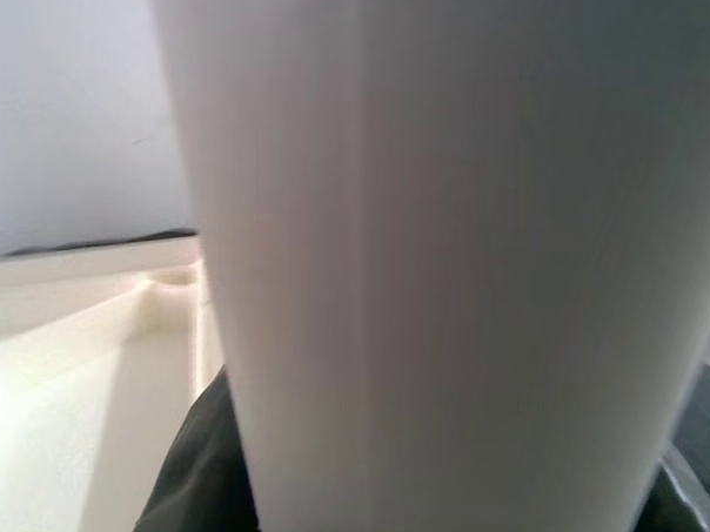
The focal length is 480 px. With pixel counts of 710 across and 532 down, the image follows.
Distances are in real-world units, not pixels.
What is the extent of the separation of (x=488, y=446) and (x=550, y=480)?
12 mm

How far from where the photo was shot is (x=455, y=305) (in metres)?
0.05

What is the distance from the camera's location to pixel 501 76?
4.3 cm

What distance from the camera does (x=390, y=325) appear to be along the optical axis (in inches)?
2.14

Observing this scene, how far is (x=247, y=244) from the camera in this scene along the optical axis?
0.06 meters

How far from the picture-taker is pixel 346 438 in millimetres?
63

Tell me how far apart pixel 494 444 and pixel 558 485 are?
0.043 feet

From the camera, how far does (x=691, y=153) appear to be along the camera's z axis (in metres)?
0.05

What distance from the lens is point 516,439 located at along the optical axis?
0.199ft

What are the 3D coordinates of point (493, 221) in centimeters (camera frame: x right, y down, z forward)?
(1.4, -0.5, 4.8)

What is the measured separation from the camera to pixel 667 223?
50mm

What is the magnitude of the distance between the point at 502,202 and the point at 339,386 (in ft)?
0.10

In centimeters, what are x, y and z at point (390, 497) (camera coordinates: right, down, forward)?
(0.5, 3.2, 6.6)

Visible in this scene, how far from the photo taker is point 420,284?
0.05 metres

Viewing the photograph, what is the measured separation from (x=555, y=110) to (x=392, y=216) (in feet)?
0.06

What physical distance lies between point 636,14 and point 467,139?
17 millimetres

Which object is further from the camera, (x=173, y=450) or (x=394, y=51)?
(x=173, y=450)

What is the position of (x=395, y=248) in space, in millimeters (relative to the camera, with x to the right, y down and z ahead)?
(4, -2, 50)
